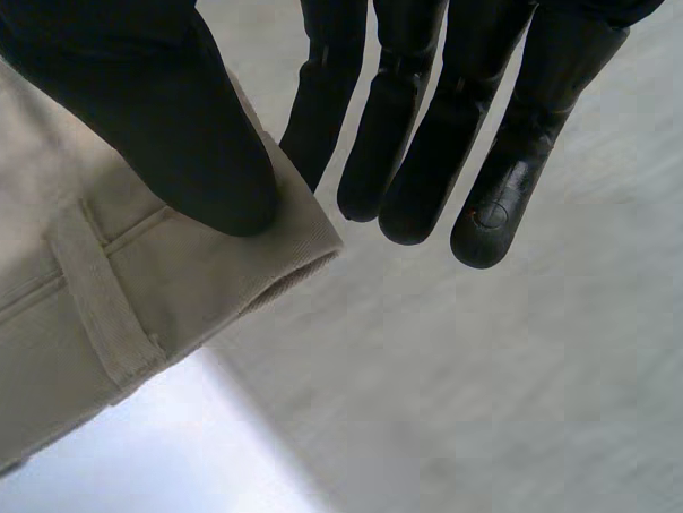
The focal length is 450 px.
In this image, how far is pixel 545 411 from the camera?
56.6cm

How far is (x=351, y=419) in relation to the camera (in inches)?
24.99

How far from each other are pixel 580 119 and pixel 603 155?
0.055 meters

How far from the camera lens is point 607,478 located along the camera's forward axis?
1.784ft

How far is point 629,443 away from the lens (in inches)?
21.22

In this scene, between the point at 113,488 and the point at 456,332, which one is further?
the point at 456,332

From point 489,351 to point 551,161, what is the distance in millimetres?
261

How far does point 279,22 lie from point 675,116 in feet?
1.844

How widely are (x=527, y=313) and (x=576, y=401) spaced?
12.3 centimetres

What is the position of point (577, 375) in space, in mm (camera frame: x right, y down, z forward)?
(297, 150, 558)

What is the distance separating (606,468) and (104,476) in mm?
559

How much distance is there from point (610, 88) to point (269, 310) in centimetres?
54.9

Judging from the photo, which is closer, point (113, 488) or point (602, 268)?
point (113, 488)

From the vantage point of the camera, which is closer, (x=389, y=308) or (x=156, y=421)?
(x=156, y=421)

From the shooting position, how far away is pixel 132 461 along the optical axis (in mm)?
397

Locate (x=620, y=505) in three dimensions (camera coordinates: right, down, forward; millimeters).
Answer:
(341, 304, 539)

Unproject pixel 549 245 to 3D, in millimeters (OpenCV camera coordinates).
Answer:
(268, -15, 572)

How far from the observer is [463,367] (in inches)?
23.44

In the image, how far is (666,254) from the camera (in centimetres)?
53.6

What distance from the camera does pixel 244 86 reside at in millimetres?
703

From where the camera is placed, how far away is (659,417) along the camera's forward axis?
532mm
